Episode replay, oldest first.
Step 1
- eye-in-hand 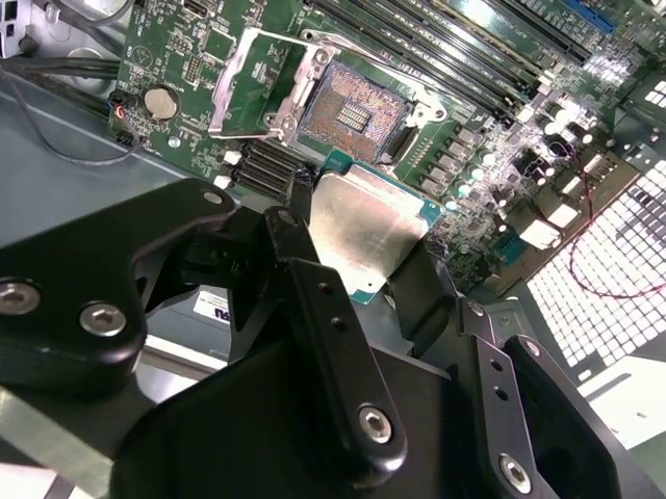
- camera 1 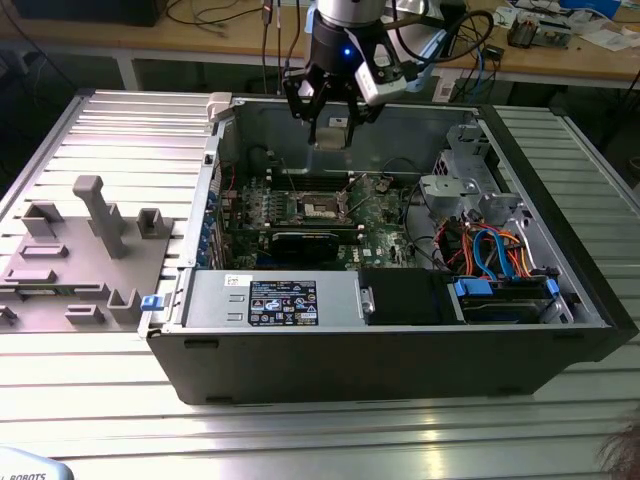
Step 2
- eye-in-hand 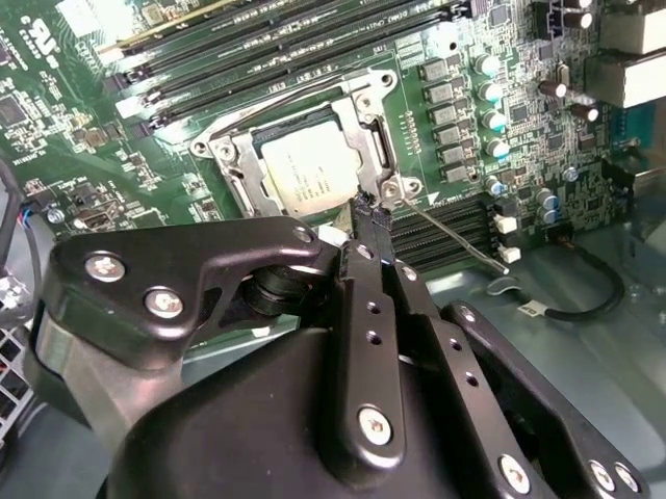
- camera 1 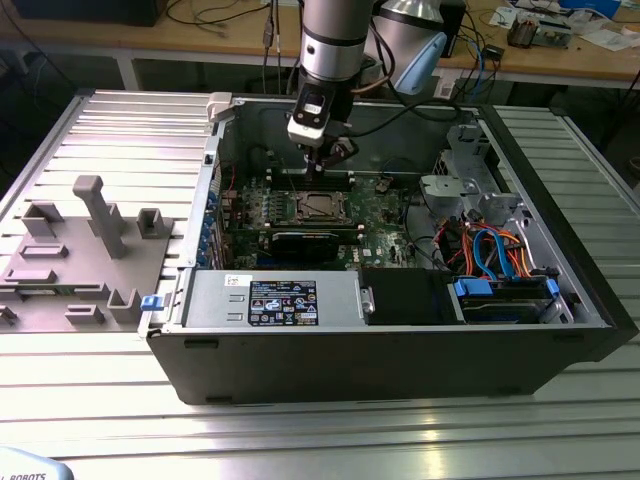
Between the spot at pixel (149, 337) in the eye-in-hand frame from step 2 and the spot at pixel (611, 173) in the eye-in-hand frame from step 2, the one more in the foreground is the spot at pixel (149, 337) in the eye-in-hand frame from step 2.
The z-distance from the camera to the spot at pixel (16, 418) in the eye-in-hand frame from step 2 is 23 cm.
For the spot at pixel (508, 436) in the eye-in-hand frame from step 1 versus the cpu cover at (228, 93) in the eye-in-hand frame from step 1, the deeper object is the cpu cover at (228, 93) in the eye-in-hand frame from step 1.
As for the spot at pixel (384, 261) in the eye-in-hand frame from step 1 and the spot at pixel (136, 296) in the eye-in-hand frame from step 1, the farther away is the spot at pixel (384, 261) in the eye-in-hand frame from step 1.
